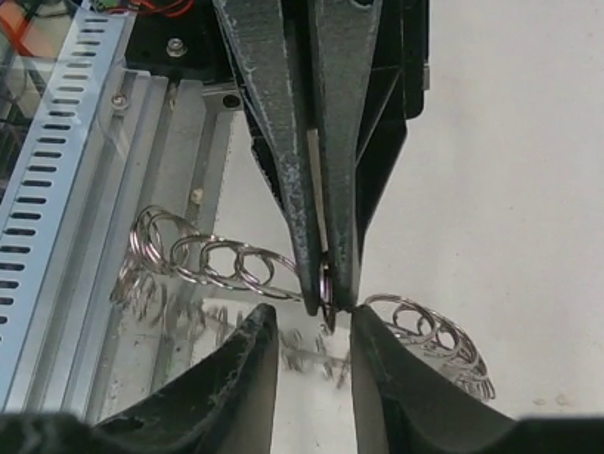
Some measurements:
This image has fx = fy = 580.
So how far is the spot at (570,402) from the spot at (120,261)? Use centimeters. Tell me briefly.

About 26.5 centimeters.

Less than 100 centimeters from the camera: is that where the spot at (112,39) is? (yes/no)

Yes.

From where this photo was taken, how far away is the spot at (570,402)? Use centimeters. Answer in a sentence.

It's about 30.4 centimeters away.

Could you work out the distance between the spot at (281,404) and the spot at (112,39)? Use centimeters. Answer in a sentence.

I'd say 28.8 centimeters.

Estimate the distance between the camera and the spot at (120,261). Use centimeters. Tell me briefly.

Depth: 33.5 centimeters.

